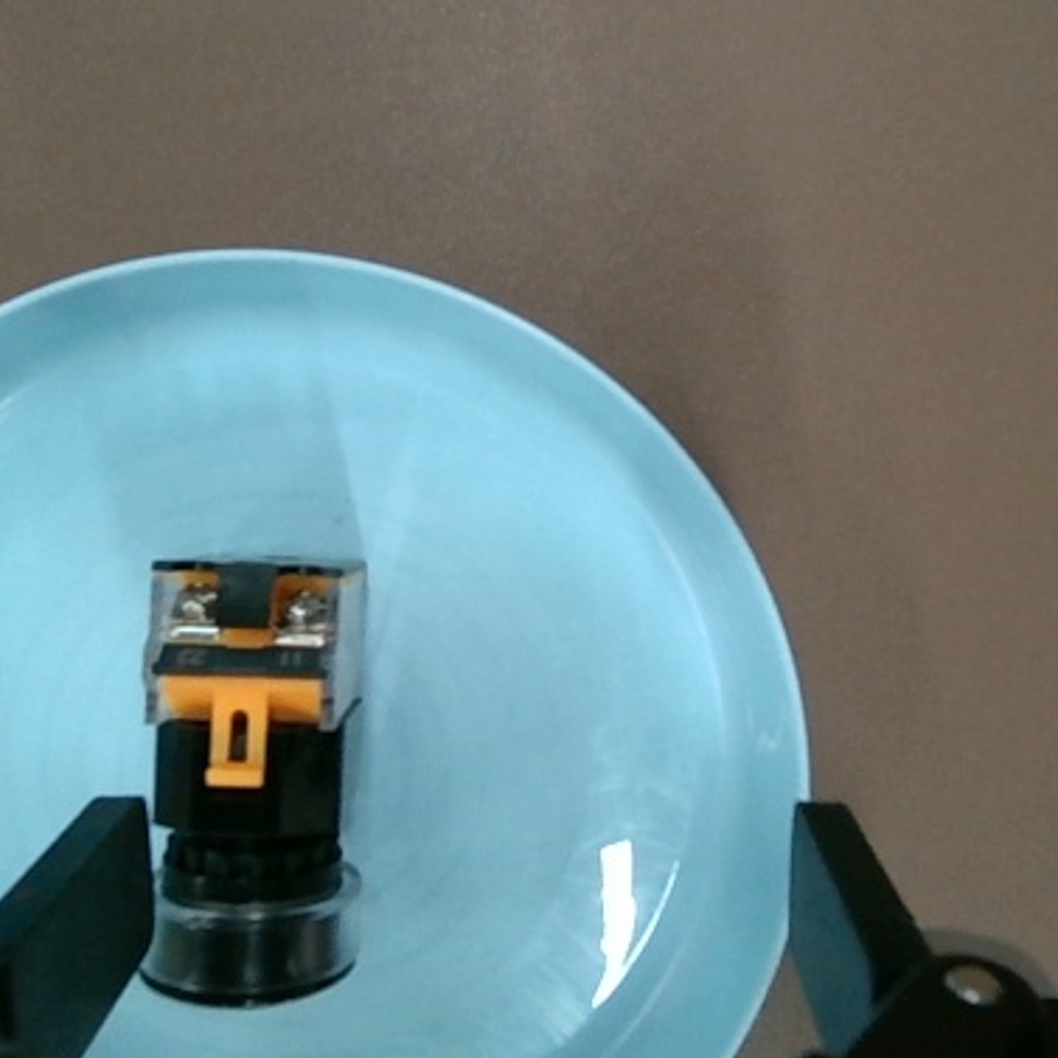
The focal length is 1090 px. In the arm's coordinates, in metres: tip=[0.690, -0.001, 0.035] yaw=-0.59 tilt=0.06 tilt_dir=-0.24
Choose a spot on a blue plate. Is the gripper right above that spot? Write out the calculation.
Blue plate: at (582, 753)
Where the gripper would land: (472, 779)
Offset right in the image ≈ 0.020 m
Offset up in the image ≈ 0.004 m
Image right, in the arm's axes = (cos(yaw), sin(yaw)) = (cos(-0.59), sin(-0.59)) = (0.831, -0.556)
Image up, in the arm's axes = (-sin(yaw), cos(yaw)) = (0.556, 0.831)
Move = offset right × image right + offset up × image up = 0.020 × (0.831, -0.556) + 0.004 × (0.556, 0.831) = (0.019, -0.008) m
Goal = tip + move = (0.690, -0.001) + (0.019, -0.008) = (0.709, -0.009) m
Distance to move = √(0.019² + (-0.008)²) = 0.021 m
Lined up (within 0.02 m)? 0.021 ≥ 0.02, so no
